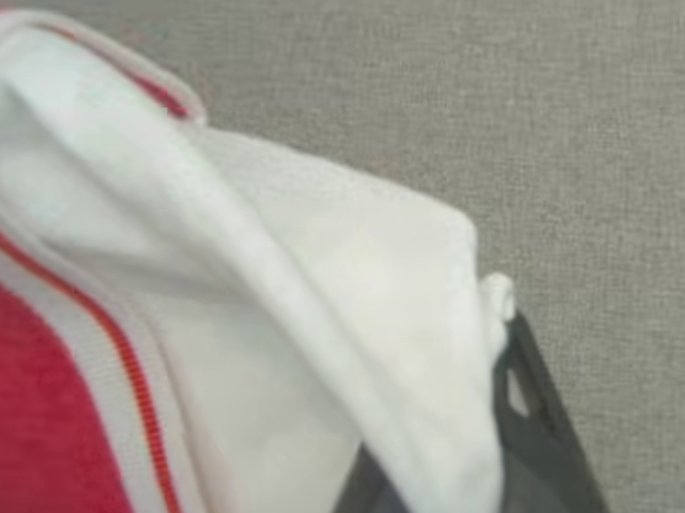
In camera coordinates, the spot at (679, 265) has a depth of 23.3 cm.
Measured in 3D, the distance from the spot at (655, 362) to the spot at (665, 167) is 7.4 cm.
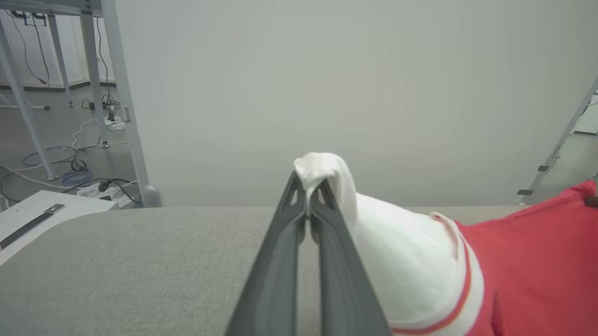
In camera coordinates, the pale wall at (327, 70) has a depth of 50.6 cm.
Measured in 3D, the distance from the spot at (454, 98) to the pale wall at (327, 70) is 33.4 cm.
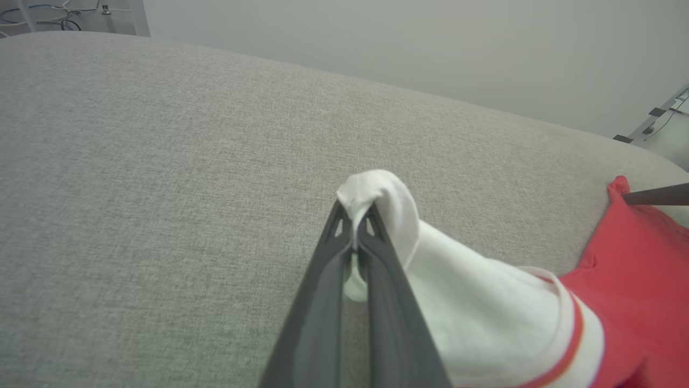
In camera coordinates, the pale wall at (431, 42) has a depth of 51.5 cm.
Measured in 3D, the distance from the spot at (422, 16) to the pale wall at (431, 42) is 5.3 cm.
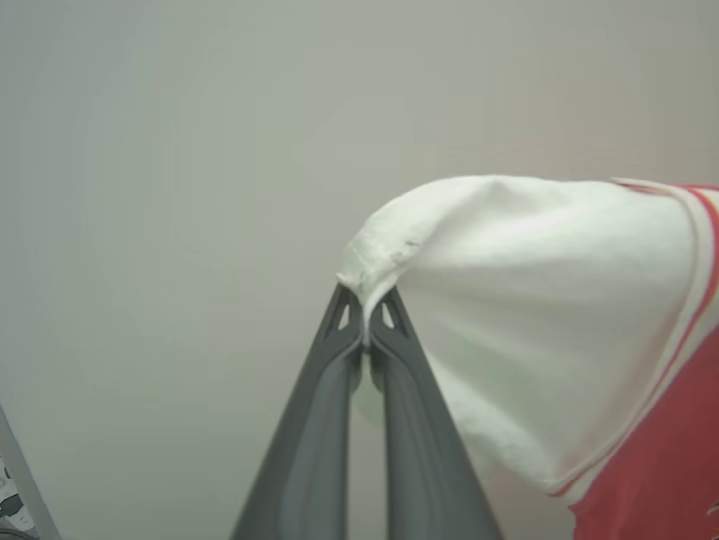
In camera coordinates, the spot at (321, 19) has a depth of 25.1 cm.
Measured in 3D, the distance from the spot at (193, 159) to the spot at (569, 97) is 27.2 cm.
